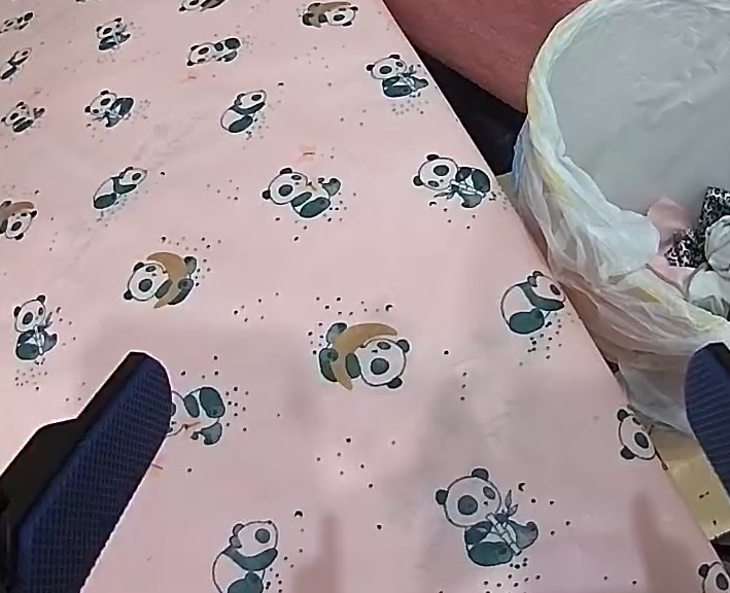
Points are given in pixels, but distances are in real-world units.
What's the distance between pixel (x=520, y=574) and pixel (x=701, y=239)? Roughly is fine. 33 centimetres.
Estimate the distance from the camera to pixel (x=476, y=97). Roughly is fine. 57 centimetres.
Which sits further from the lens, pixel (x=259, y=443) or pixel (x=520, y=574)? Pixel (x=259, y=443).
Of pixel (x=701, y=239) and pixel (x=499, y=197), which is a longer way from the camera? Pixel (x=701, y=239).
